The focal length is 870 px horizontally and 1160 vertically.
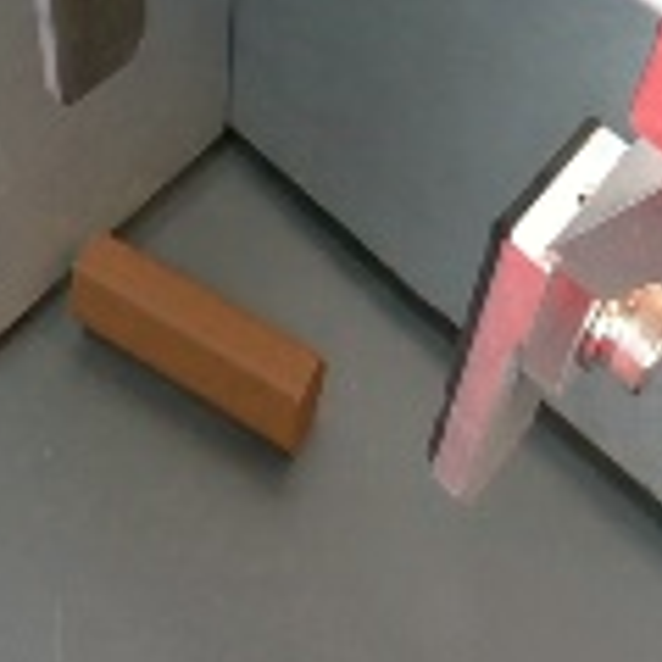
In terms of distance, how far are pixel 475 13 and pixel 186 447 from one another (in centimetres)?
17.5

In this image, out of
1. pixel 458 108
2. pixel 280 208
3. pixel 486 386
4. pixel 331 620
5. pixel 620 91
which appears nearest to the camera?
pixel 486 386

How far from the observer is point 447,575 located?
320 millimetres

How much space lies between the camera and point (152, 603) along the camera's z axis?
301 millimetres

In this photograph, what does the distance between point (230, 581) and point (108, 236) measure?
13.5 cm

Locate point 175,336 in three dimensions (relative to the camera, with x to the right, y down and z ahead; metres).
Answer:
(-0.059, 0.002, 0.325)

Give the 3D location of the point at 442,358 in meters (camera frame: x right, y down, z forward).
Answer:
(0.044, 0.009, 0.368)

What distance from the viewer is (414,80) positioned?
37.6 cm

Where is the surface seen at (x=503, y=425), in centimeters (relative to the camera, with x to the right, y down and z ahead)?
(2.4, 1.0, 12.6)

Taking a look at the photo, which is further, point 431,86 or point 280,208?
point 280,208

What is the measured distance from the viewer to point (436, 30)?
14.69 inches

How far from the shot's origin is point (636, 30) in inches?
13.58

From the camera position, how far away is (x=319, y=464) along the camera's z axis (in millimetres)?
336

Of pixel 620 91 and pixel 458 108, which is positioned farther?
pixel 458 108

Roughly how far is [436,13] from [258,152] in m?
0.094

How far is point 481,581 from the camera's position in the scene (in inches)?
12.62

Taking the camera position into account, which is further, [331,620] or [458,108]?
[458,108]

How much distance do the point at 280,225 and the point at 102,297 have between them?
9.4cm

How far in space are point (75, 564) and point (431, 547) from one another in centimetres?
13.0

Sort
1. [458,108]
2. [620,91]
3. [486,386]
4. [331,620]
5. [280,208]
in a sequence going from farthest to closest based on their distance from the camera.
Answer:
[280,208], [458,108], [620,91], [331,620], [486,386]

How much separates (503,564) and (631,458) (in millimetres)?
56

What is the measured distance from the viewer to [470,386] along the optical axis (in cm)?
12.4

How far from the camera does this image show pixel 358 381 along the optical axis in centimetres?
35.8
